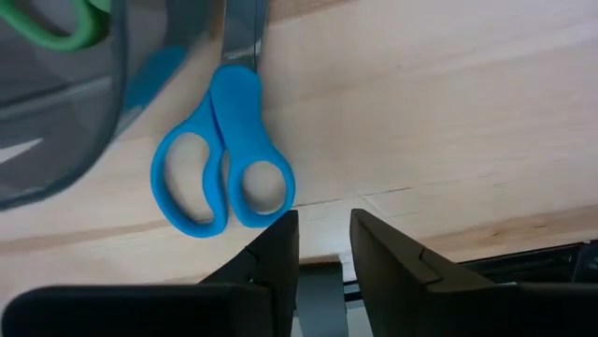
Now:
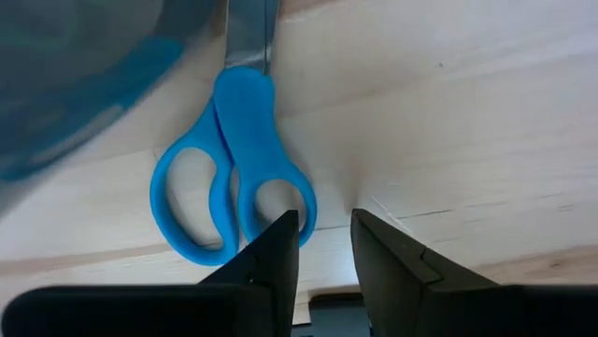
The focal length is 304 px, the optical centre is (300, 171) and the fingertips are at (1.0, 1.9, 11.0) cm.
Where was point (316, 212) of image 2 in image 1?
[294, 190]
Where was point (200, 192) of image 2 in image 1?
[195, 172]
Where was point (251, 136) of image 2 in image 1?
[241, 123]
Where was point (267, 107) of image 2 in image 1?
[255, 100]
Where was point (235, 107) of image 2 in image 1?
[229, 99]
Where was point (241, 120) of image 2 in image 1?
[233, 110]
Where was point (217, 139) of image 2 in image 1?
[212, 126]
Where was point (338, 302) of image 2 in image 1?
[316, 270]
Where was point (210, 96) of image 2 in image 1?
[207, 90]
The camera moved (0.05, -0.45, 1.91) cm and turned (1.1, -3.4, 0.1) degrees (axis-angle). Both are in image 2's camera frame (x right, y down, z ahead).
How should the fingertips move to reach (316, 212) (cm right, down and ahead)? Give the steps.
Match in image 1: (294, 190)
Lens distortion: small
With the camera's turn undone = (294, 190) rotated by (-1.1, 3.4, -0.1) degrees = (312, 196)
Disparity in y = 196 − 212 = -16 px
Pixels from centre = 196 − 171 = 25 px
Depth = (focal length × move down − pixels from centre × move ahead) / disparity = (304 × (-0.45) − 25 × 1.91) / (-16) = (-136.8 − 47.75) / (-16) = -184.55 / (-16) = 11.5 cm
Right of the camera = (x − centre x) × depth / focal length = (316 − 300) × 11.5 / 304 = 0.6 cm
Down from the camera = (y − centre y) × depth / focal length = (212 − 171) × 11.5 / 304 = 1.6 cm
Offset = (right, down, depth) − fingertips = (0.6, 1.6, 11.5) − (1.0, 1.9, 11.0) = (-0.4, -0.3, 0.5) cm
If I closed now, would that point be between the fingertips? maybe
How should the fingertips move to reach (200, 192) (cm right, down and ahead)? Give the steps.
Match in image 1: (195, 172)
Lens distortion: small
With the camera's turn undone = (195, 172) rotated by (-1.1, 3.4, -0.1) degrees = (215, 178)
Disparity in x = 215 − 200 = 15 px
Pixels from centre = 215 − 300 = -85 px
Depth = (focal length × move right − pixels from centre × move ahead) / disparity = (304 × 0.05 − (-85) × 1.91) / 15 = (15.2 − (-162.35)) / 15 = 177.55 / 15 = 11.8 cm
Right of the camera = (x − centre x) × depth / focal length = (200 − 300) × 11.8 / 304 = -3.9 cm
Down from the camera = (y − centre y) × depth / focal length = (192 − 171) × 11.8 / 304 = 0.8 cm
Offset = (right, down, depth) − fingertips = (-3.9, 0.8, 11.8) − (1.0, 1.9, 11.0) = (-4.9, -1.1, 0.8) cm
If I closed now, would that point be between the fingertips? maybe
